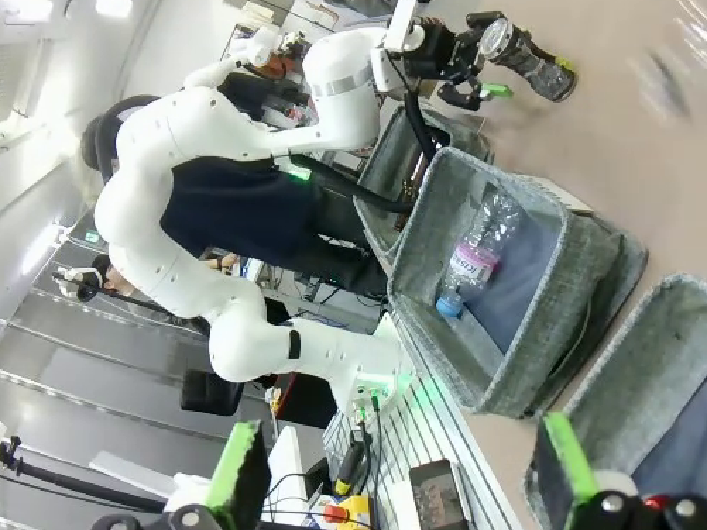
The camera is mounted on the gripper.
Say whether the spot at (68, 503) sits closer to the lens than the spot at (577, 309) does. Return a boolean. False
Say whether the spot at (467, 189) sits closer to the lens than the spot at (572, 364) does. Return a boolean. False
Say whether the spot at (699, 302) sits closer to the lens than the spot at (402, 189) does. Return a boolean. True
